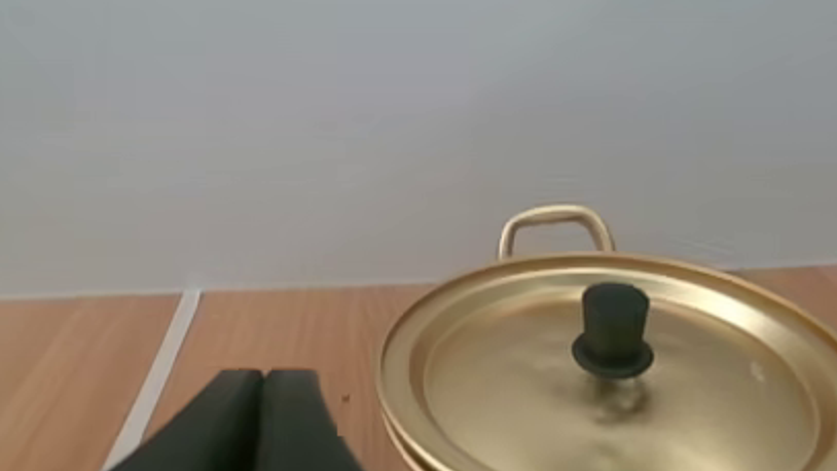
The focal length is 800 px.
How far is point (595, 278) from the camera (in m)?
0.352
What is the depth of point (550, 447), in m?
0.252
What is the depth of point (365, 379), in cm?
41.8
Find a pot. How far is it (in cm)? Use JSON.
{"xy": [663, 432], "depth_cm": 25.2}
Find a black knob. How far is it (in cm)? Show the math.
Location: (613, 350)
Endpoints: (612, 282), (612, 379)
Apparent size = 379 - 282 = 97 px
Real size ≈ 3.4 cm
Distance from the camera = focal length · real size / apparent size = 800 · 3.4 / 97 = 28.0 cm
